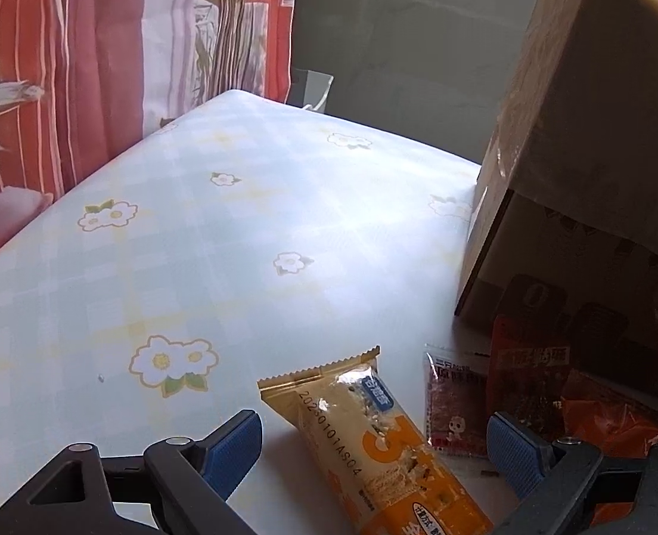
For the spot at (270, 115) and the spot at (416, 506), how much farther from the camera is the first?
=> about 0.321 m
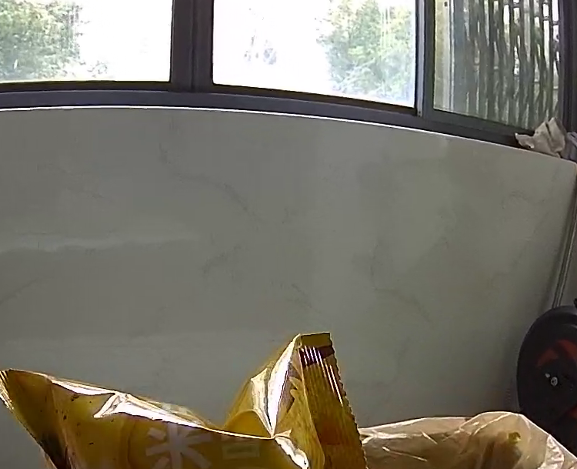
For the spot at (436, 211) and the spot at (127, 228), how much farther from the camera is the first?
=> about 0.347 m
